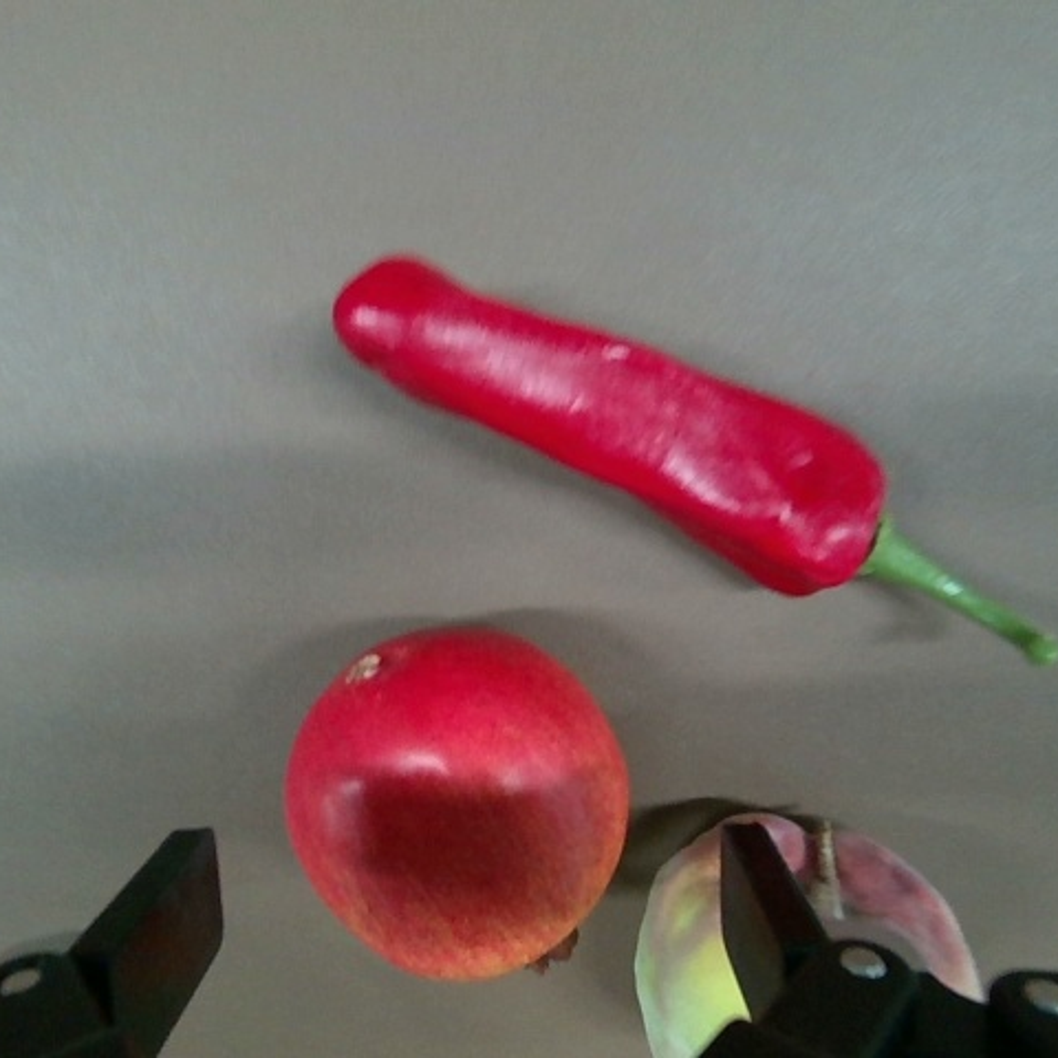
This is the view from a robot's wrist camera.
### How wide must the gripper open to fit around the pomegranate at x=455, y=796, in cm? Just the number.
7

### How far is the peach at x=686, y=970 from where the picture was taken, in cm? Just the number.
19

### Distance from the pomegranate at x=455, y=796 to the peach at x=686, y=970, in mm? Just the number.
70

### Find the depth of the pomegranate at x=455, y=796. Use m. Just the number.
0.17

